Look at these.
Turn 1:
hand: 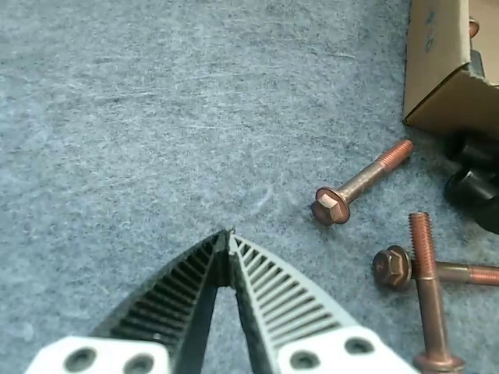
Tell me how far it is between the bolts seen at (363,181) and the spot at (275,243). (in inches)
Close to 2.2 inches.
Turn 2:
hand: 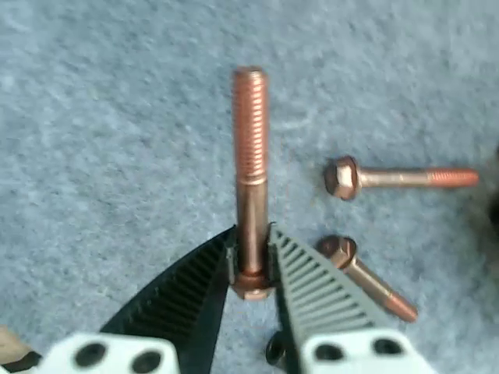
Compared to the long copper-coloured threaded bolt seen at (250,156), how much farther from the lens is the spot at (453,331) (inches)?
4.3 inches behind.
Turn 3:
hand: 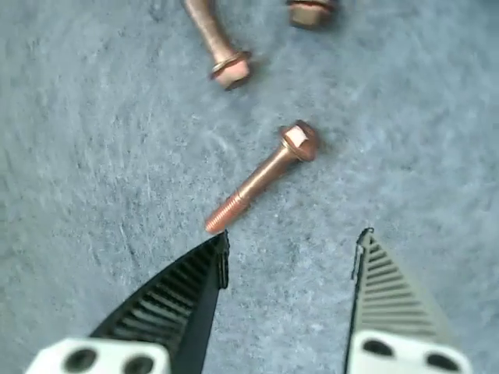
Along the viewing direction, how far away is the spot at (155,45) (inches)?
I'd say 6.5 inches.
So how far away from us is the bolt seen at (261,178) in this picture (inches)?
The camera is 6.7 inches from the bolt seen at (261,178).
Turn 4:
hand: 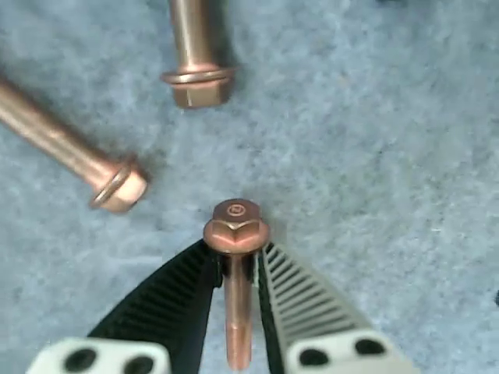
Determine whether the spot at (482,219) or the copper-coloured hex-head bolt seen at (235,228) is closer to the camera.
The copper-coloured hex-head bolt seen at (235,228), it seems.
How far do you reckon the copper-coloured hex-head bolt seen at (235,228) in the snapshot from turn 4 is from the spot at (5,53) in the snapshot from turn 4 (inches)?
3.1 inches
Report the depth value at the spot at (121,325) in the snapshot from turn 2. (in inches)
Depth: 3.3 inches.
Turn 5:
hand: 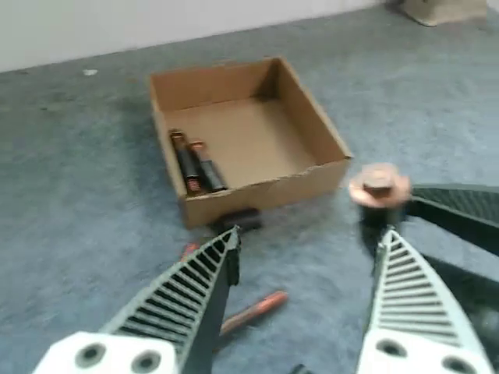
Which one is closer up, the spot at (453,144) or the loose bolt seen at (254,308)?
Should be the loose bolt seen at (254,308).
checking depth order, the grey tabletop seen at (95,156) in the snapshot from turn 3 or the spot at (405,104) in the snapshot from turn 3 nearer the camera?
That's the spot at (405,104) in the snapshot from turn 3.
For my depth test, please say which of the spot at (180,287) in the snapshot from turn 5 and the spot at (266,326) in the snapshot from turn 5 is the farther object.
The spot at (266,326) in the snapshot from turn 5 is further.
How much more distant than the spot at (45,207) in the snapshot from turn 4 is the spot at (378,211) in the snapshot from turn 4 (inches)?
Depth difference is 1.0 inches.
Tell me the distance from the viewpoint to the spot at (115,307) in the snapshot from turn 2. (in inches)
Approximately 7.0 inches.
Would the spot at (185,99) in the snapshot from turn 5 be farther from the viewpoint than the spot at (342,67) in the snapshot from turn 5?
No
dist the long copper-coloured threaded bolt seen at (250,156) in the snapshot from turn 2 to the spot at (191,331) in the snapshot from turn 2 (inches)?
Somewhere around 2.1 inches.
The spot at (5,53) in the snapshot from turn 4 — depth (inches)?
Maybe 3.7 inches.
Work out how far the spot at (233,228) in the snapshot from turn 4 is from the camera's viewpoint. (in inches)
The spot at (233,228) in the snapshot from turn 4 sits about 4.3 inches away.
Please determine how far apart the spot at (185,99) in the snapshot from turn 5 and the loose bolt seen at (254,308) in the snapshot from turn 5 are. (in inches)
Close to 9.3 inches.
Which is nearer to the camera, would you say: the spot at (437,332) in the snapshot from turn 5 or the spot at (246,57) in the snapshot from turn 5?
Should be the spot at (437,332) in the snapshot from turn 5.
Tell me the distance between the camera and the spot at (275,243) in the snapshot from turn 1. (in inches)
Maybe 6.8 inches.
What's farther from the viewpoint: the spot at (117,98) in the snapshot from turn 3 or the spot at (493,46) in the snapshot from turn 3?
I think the spot at (117,98) in the snapshot from turn 3.
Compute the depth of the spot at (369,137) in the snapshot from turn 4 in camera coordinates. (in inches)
The spot at (369,137) in the snapshot from turn 4 sits about 4.8 inches away.
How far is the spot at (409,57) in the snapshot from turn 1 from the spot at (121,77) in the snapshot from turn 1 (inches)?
Somewhere around 7.1 inches.
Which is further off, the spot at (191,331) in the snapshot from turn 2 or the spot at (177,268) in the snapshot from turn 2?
The farther one is the spot at (177,268) in the snapshot from turn 2.
